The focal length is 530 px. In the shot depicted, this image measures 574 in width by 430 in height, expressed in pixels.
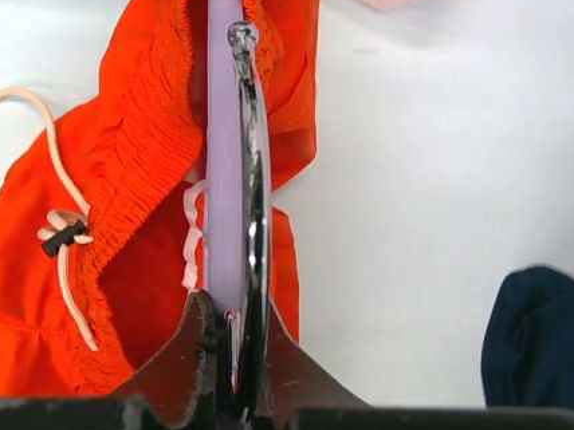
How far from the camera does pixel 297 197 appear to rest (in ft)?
1.426

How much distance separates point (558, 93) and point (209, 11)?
0.524 metres

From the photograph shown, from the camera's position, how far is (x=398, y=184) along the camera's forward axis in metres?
0.479

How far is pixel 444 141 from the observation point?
51.3cm

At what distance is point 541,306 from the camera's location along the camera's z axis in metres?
0.472

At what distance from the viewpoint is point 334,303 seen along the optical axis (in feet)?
1.389

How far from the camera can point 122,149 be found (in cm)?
25.5

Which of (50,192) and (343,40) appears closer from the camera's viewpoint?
(50,192)

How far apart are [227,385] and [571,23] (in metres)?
0.682

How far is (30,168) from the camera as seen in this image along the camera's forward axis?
0.332 meters

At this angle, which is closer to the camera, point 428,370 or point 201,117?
point 201,117

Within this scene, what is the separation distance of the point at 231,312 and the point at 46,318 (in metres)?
0.223

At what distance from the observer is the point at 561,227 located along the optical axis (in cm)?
54.5

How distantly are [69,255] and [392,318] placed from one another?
27.7 centimetres

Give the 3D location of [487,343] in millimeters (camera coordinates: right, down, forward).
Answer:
(176, 114, 471)

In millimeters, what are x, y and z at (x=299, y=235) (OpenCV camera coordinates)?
(9, 17, 427)

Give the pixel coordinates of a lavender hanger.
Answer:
(223,110)

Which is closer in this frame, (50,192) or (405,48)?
(50,192)
